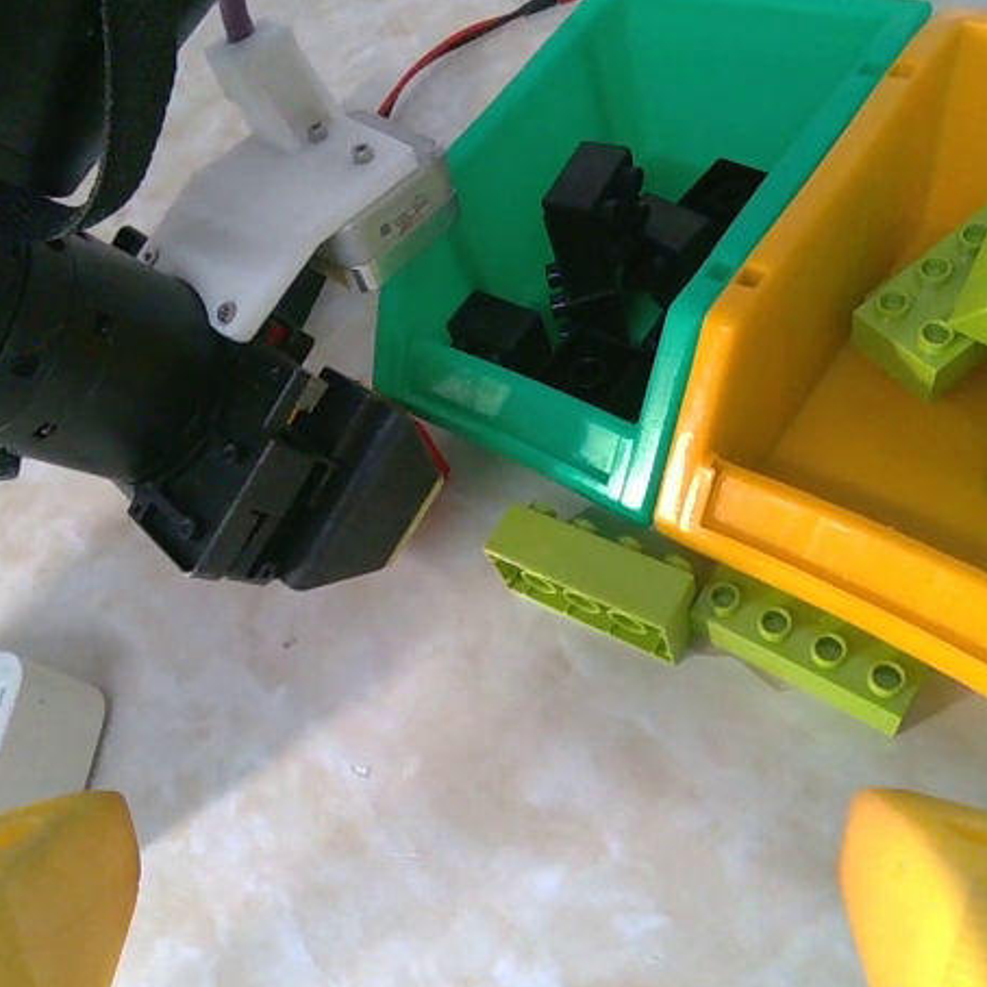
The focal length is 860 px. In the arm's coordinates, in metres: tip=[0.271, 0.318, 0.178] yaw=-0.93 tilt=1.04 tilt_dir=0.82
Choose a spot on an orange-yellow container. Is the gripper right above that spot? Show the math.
Orange-yellow container: at (835, 546)
Going straight down, the gripper lands at: (674, 955)
Error right in the picture ≈ 0.059 m
Error up in the picture ≈ 0.091 m
Picture right, in the arm's axes = (cos(yaw), sin(yaw)) = (cos(-0.93), sin(-0.93)) = (0.598, -0.802)
Picture up, in the arm's axes = (-sin(yaw), cos(yaw)) = (0.802, 0.598)
Move = error right × picture right + error up × picture up = 0.059 × (0.598, -0.802) + 0.091 × (0.802, 0.598) = (0.108, 0.007) m
Goal = tip + move = (0.271, 0.318) + (0.108, 0.007) = (0.379, 0.325) m
Length of the move = √(0.108² + 0.007²) = 0.108 m
Lined up (within 0.02 m)? 0.108 ≥ 0.02, so no
